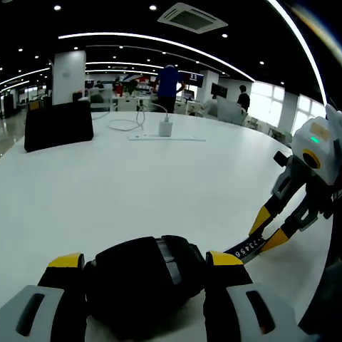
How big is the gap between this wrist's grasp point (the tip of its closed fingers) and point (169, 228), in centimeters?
8.1

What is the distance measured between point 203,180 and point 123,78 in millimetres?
6412

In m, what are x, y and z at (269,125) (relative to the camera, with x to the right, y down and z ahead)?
(3.437, -1.579, 4.275)

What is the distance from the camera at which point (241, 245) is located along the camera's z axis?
16.7 centimetres

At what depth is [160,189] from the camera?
25.9 centimetres

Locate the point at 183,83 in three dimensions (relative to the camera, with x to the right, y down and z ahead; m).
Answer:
(0.334, -1.979, 3.020)

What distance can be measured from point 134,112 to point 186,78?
11.109 ft

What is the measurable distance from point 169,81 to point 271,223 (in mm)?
3220

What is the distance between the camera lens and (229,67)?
4564 mm

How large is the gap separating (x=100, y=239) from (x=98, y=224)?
0.02 metres

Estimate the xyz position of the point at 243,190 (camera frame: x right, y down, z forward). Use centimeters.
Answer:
(16.4, 4.1, 30.9)

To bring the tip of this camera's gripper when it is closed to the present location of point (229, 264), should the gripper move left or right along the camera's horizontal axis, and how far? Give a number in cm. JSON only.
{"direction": "right", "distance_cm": 5.1}

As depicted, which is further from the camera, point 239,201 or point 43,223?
point 239,201

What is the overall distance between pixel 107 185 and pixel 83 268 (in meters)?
0.18

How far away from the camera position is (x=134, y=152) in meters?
0.38

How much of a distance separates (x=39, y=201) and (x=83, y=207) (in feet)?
0.27

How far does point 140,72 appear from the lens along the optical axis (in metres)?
5.19

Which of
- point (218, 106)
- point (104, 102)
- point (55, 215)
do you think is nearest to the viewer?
point (55, 215)

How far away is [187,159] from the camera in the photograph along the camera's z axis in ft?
1.29

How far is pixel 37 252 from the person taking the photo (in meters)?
0.11

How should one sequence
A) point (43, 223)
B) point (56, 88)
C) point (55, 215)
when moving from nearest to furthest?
point (43, 223) → point (55, 215) → point (56, 88)

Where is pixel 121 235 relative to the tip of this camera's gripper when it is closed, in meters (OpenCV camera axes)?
(-0.048, 0.014, 0.054)

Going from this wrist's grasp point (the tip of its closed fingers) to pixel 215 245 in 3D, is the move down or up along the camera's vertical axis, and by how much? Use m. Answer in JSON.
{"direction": "down", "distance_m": 0.030}

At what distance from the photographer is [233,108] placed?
1.50 metres

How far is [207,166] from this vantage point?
1.241ft

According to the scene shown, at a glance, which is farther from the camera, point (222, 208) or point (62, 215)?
point (222, 208)

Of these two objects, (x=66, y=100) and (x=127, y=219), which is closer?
(x=127, y=219)
